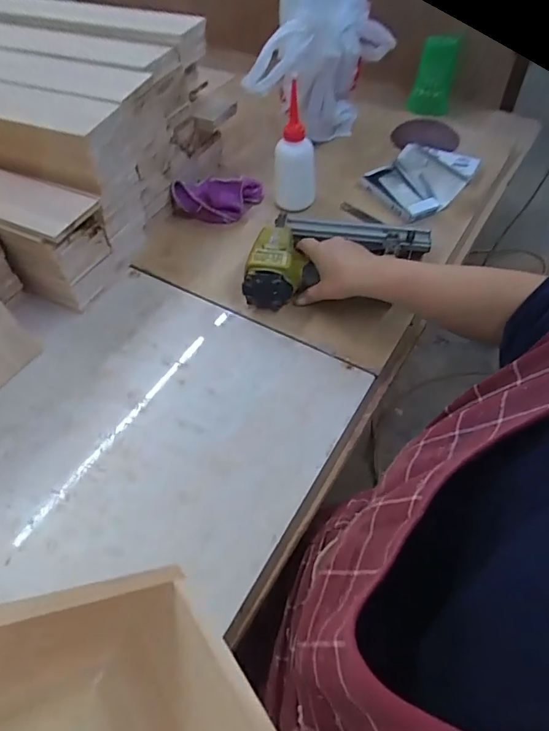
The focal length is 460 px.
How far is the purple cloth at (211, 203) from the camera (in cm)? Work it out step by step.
Edge pixels: (170, 201), (263, 198)
Actual size: about 14.2 cm
Size in the image = sqrt((263 - 170)^2 + (201 - 198)^2) = 93 px
Distance from the camera = focal length * actual size / size in the image = 460 * 14.2 / 93 = 70.2 cm
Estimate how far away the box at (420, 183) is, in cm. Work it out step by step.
Edge pixels: (462, 154), (403, 219)
Actual size: about 14.0 cm
Size in the image = sqrt((462 - 403)^2 + (219 - 154)^2) = 88 px
Distance from the camera = focal length * actual size / size in the image = 460 * 14.0 / 88 = 73.2 cm
